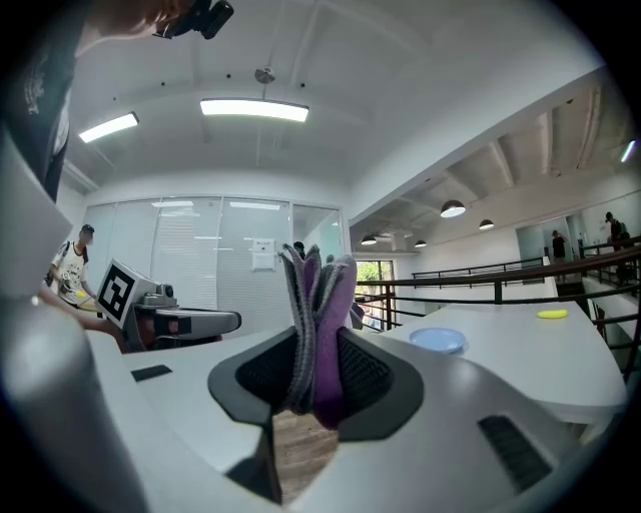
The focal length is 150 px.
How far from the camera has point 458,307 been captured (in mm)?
938

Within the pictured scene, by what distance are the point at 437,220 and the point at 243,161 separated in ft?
25.642

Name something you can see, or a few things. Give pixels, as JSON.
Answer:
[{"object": "folded purple-and-grey cloth", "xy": [318, 319]}]

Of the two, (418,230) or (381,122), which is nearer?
(381,122)

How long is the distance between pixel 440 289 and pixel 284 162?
325.96 inches

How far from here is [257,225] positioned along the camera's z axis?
226.6 centimetres

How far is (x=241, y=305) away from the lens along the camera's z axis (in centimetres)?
201.6

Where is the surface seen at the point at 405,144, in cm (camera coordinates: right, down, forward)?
(109.9, -144.0, 160.4)

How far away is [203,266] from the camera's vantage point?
1895 mm

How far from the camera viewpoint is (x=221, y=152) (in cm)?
219.5

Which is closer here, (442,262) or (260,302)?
(260,302)

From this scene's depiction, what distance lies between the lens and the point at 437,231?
610.1 centimetres

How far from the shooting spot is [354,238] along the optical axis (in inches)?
244.46

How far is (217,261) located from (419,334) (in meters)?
2.441

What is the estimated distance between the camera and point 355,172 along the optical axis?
2763mm

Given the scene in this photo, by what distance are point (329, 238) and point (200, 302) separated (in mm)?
2371

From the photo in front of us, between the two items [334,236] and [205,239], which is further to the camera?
[334,236]

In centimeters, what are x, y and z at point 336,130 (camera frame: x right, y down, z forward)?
(26.0, -229.3, 237.1)
